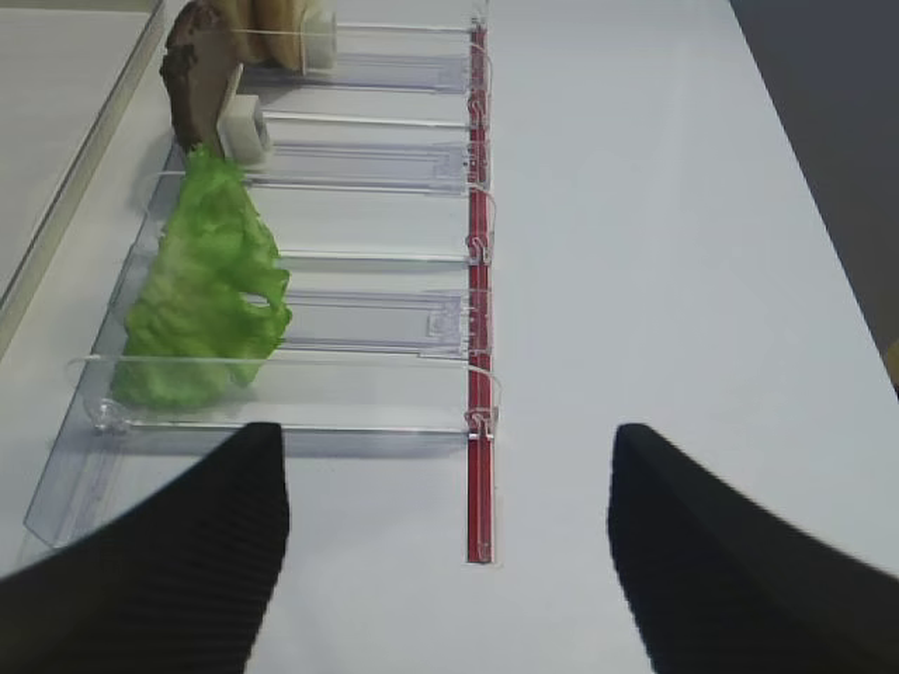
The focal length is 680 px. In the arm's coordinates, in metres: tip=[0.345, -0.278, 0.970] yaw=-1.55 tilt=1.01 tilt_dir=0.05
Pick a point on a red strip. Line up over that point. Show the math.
Red strip: at (481, 353)
Where the gripper would land: (465, 650)
Error right in the image ≈ 0.009 m
Error up in the image ≈ 0.135 m
Image right, in the arm's axes = (cos(yaw), sin(yaw)) = (cos(-1.55), sin(-1.55)) = (0.021, -1.000)
Image up, in the arm's axes = (-sin(yaw), cos(yaw)) = (1.000, 0.021)
Move = error right × image right + error up × image up = 0.009 × (0.021, -1.000) + 0.135 × (1.000, 0.021) = (0.135, -0.006) m
New position = tip + move = (0.345, -0.278) + (0.135, -0.006) = (0.480, -0.284) m
Distance to move = √(0.135² + (-0.006)²) = 0.135 m
Already lined up (within 0.02 m)? 0.135 ≥ 0.02, so no
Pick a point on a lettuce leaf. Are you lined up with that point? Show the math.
Lettuce leaf: at (202, 287)
Where the gripper would land: (465, 650)
Error right in the image ≈ -0.107 m
Error up in the image ≈ 0.127 m
Image right, in the arm's axes = (cos(yaw), sin(yaw)) = (cos(-1.55), sin(-1.55)) = (0.021, -1.000)
Image up, in the arm's axes = (-sin(yaw), cos(yaw)) = (1.000, 0.021)
Move = error right × image right + error up × image up = -0.107 × (0.021, -1.000) + 0.127 × (1.000, 0.021) = (0.125, 0.110) m
New position = tip + move = (0.345, -0.278) + (0.125, 0.110) = (0.470, -0.168) m
Distance to move = √(0.125² + 0.110²) = 0.167 m
Lined up (within 0.02 m)? 0.167 ≥ 0.02, so no
